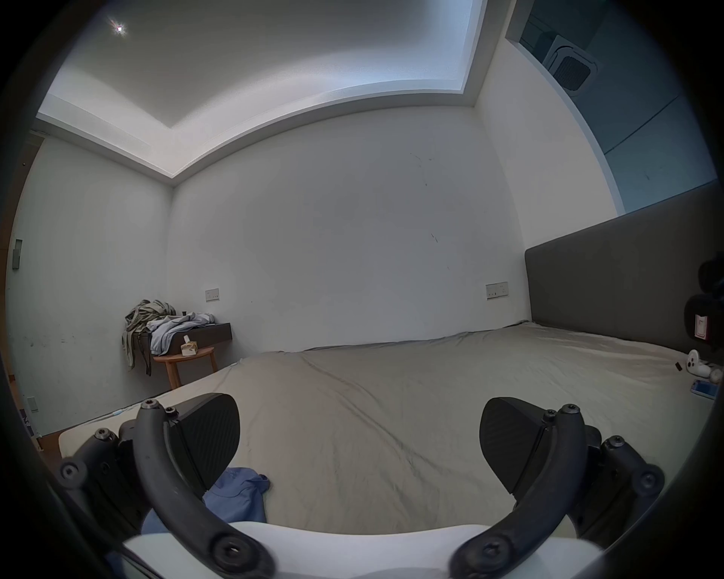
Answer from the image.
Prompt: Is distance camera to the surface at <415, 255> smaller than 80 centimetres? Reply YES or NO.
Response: NO

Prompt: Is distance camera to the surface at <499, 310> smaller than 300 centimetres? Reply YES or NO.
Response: YES

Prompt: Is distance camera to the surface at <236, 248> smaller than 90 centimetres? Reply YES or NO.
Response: NO

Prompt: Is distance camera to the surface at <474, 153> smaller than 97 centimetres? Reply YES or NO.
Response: NO

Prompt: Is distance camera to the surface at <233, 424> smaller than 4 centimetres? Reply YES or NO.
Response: NO

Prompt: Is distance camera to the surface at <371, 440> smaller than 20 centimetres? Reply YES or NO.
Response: NO

